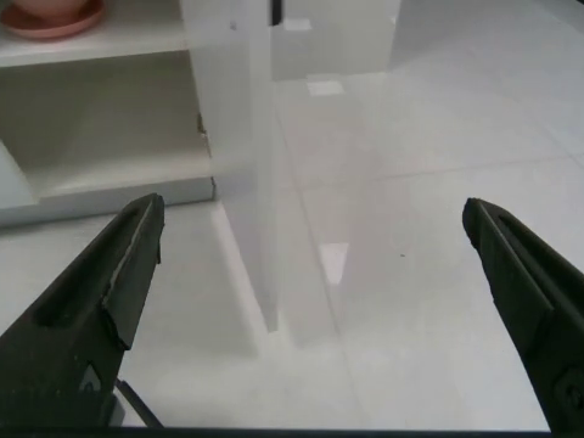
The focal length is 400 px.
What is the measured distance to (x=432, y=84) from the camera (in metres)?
1.36

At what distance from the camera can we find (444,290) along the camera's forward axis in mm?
826

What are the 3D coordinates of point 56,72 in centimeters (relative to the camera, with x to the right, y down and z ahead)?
(-66.6, -41.4, 110.4)

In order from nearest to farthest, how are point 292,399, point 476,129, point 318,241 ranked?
point 292,399, point 318,241, point 476,129

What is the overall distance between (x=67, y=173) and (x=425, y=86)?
112.0 centimetres

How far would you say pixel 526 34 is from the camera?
1633mm

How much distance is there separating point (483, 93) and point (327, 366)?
3.583 feet

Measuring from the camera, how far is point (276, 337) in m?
0.74

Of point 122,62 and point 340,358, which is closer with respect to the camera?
point 340,358

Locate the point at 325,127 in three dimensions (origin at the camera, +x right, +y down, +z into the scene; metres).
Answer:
(0.098, -0.272, 1.191)

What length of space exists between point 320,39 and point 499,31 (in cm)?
86.5

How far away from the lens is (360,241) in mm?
906

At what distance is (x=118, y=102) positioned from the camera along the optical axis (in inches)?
39.71

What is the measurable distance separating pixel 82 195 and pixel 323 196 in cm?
55.0

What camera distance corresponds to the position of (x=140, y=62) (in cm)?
112.6

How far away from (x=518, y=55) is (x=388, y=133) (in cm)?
76.6

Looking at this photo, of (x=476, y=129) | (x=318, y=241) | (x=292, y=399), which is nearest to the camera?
(x=292, y=399)

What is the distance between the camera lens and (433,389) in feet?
2.27

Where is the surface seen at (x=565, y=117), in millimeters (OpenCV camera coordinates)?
(857, -319, 1251)

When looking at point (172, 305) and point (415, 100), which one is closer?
point (172, 305)

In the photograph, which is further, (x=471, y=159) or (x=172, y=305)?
(x=471, y=159)

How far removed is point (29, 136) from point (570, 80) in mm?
1685

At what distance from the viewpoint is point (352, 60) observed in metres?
1.38
